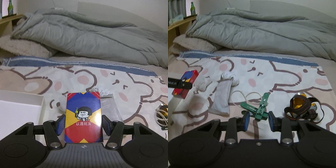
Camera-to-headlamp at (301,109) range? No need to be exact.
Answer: That's 225 millimeters.
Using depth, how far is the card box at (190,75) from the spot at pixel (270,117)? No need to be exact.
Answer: Just about 237 millimeters.
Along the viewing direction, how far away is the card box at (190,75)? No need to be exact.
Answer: 229 millimeters.
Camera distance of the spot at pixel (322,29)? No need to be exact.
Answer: I'd estimate 598 millimeters.
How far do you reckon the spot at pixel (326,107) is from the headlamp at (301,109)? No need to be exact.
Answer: Around 133 millimeters, point to point.
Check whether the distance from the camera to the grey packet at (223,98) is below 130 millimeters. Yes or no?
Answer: no
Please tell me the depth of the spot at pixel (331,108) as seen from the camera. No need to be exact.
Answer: 246 millimeters or so.
